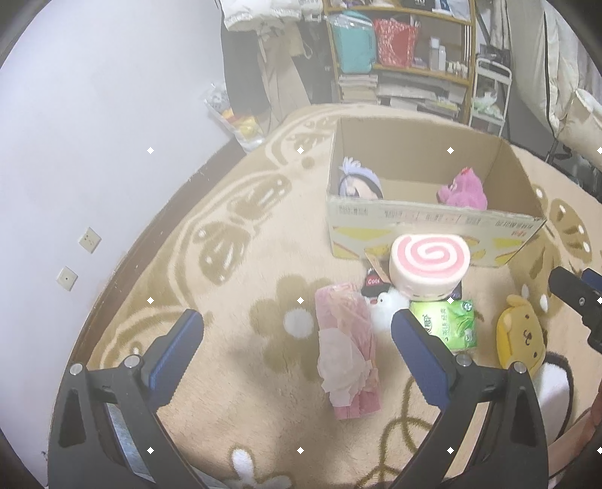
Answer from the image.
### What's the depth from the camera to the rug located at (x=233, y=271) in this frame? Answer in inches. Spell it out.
Twelve inches.

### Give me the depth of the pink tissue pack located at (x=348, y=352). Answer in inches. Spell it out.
Seven inches.

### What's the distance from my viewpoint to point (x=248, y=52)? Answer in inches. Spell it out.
Thirty inches.

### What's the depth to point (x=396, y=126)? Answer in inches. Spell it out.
Ten inches.

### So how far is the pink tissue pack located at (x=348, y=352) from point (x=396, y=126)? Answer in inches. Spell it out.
Ten inches.

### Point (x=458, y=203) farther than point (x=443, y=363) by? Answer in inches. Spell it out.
Seven inches.

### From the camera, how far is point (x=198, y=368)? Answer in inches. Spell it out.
Nine inches.

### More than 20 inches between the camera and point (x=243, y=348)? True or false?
False.

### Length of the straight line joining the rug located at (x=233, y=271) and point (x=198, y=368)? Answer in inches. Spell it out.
Five inches.

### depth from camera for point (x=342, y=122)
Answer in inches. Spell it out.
Ten inches.

